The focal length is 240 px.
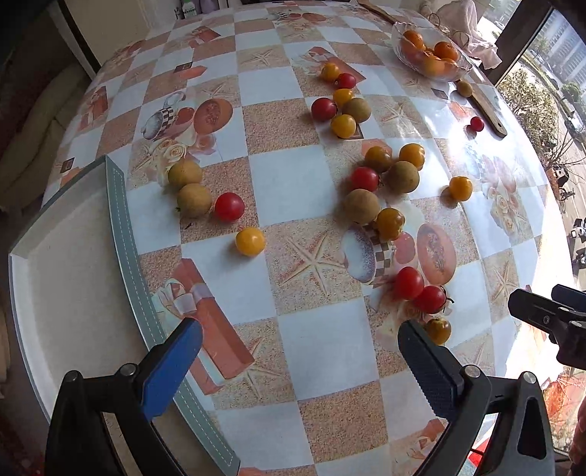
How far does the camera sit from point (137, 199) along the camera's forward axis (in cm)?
18.1

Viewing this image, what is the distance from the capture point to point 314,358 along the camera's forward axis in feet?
0.491

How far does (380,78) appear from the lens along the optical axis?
0.743ft

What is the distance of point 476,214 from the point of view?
0.593 feet

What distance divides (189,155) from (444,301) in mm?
246

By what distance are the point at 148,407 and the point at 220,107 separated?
0.248 m

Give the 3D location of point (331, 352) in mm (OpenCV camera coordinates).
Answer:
(27, 81, 151)

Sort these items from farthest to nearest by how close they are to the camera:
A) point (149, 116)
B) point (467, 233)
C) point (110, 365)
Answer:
point (149, 116) > point (467, 233) > point (110, 365)

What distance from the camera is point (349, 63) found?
232mm

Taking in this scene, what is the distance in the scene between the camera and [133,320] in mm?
148

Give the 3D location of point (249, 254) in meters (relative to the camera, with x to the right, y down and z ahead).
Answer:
(-0.029, 0.011, 0.159)

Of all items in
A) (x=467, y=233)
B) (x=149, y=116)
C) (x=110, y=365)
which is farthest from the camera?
(x=149, y=116)

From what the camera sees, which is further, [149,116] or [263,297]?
[149,116]

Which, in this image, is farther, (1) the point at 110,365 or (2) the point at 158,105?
(2) the point at 158,105

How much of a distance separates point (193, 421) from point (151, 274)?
11.6cm

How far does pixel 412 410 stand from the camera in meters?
0.134

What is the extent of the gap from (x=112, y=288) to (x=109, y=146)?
0.559 feet

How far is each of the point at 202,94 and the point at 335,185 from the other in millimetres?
185

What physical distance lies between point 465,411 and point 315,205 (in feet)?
0.530

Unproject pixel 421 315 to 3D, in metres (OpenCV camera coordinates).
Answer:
(0.100, 0.059, 0.157)

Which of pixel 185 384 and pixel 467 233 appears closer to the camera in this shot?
pixel 185 384

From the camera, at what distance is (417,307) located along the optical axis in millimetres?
158

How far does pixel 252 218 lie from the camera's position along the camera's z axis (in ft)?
0.578
